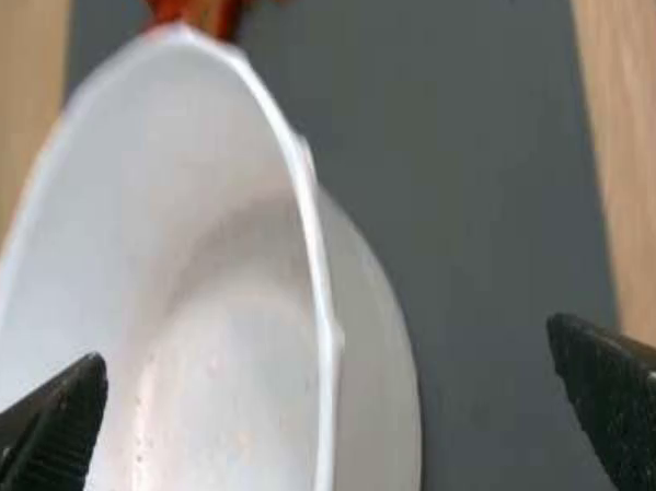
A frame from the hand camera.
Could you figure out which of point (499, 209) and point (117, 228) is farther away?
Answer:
point (117, 228)
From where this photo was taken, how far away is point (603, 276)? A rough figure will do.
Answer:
20 centimeters
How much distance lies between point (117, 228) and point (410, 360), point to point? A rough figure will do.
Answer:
17 centimeters
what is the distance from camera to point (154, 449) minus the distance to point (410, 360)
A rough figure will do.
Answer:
8 centimeters
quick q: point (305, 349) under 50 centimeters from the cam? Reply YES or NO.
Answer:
YES
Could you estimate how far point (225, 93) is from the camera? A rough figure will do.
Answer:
23 centimeters
